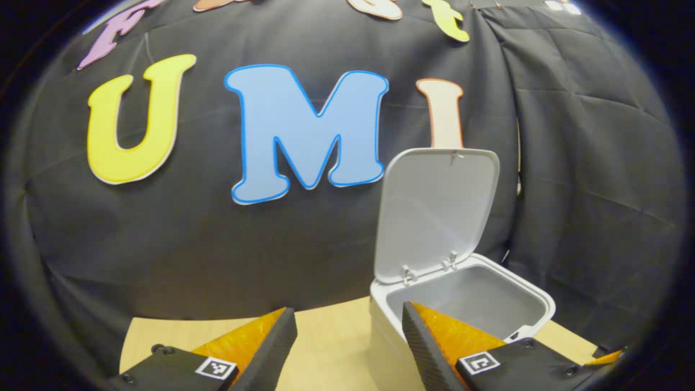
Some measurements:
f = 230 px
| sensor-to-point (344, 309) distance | 60.4 centimetres |
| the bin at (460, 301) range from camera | 32.4 centimetres |
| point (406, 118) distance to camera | 54.2 centimetres |
